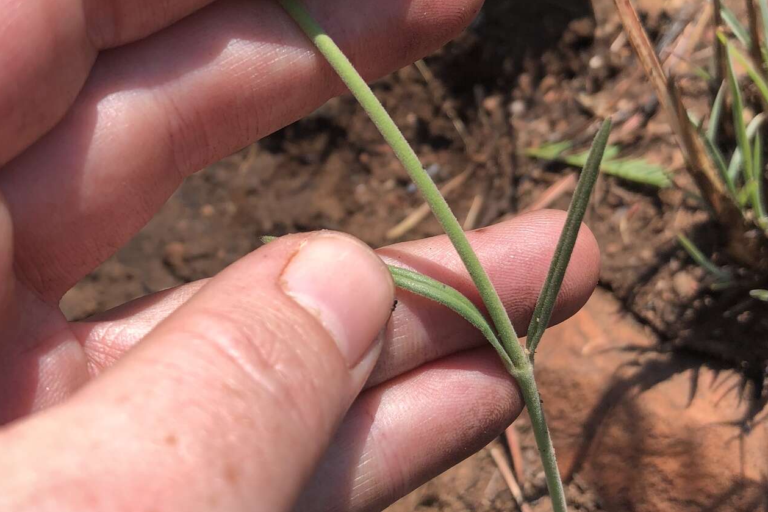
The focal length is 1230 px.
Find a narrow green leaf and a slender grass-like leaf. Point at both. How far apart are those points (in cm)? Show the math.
Narrow green leaf: pixel (568, 241), depth ~ 16.7 cm
Slender grass-like leaf: pixel (439, 297), depth ~ 17.7 cm
Offset in the image plane ~ 1.9 cm
Depth offset = 17.7 - 16.7 = 1.0 cm
Total distance = sqrt(offset in the image plane**2 + depth offset**2) = sqrt(1.9**2 + 1.0**2) = 2.1 cm
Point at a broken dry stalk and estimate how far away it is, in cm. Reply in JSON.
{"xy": [654, 71], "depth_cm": 18.4}
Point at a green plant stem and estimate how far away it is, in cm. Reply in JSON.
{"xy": [482, 283], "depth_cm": 17.5}
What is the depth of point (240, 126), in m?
0.209
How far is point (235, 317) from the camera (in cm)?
15.7
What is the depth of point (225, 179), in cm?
27.1
